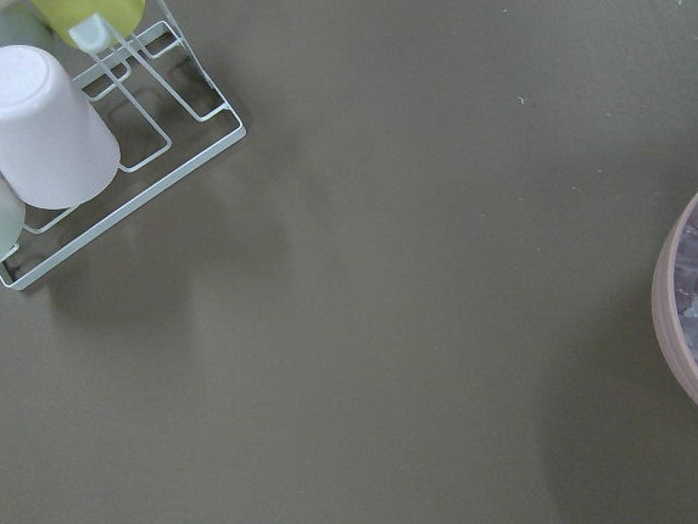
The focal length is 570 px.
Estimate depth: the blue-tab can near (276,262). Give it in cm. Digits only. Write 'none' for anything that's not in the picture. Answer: none
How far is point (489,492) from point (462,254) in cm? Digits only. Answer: 17.1
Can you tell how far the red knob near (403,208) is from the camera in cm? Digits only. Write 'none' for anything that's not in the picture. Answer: none
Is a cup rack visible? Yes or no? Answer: Yes
